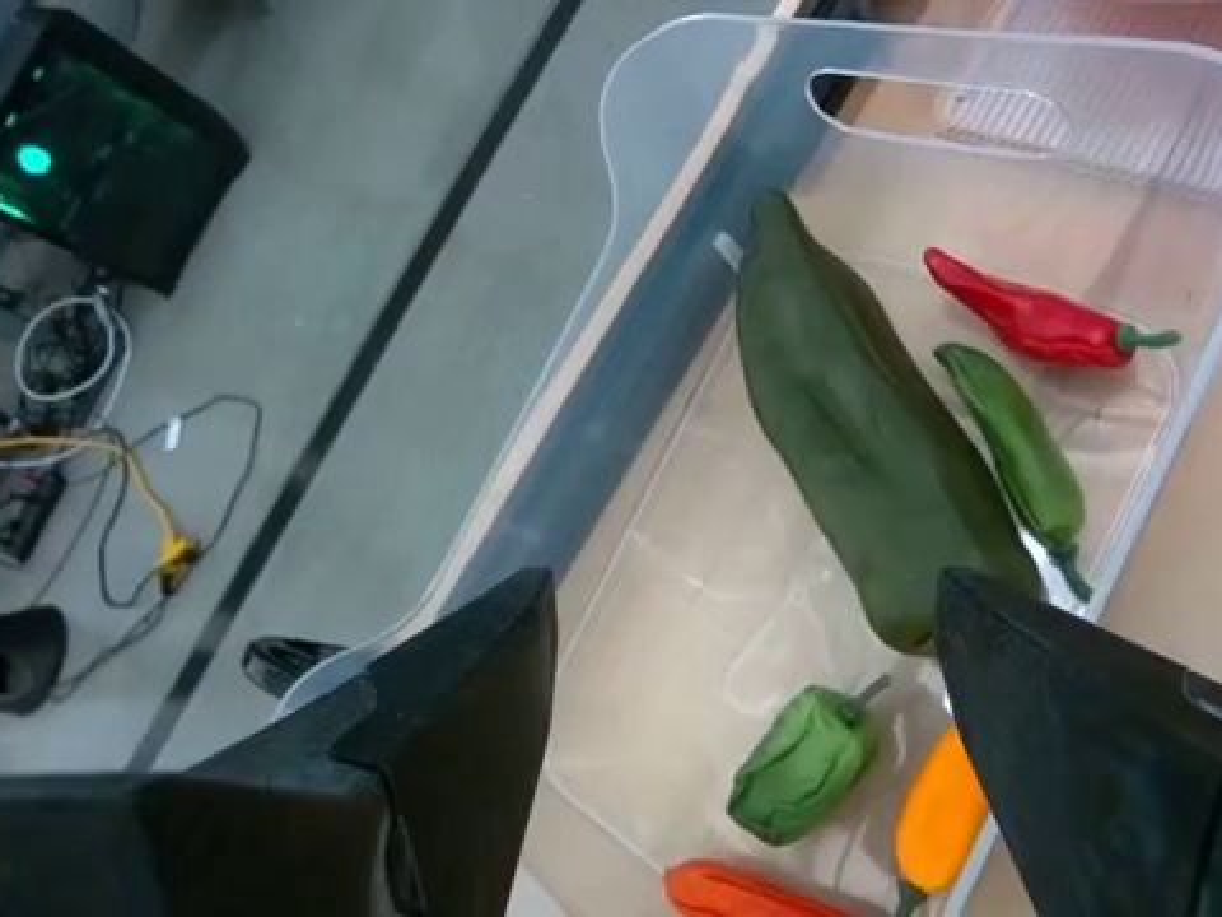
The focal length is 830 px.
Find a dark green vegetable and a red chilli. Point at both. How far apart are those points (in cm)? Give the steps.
Dark green vegetable: pixel (851, 459), depth ≈ 18.4 cm
Red chilli: pixel (1039, 317), depth ≈ 19.7 cm
Difference in the image plane ≈ 5.9 cm
Depth difference = 19.7 − 18.4 = 1.3 cm
Total distance = √(difference in the image plane² + depth difference²) = √(5.9² + 1.3²) = 6.0 cm
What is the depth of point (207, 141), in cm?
211.9
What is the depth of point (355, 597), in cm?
154.3
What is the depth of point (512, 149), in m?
1.668
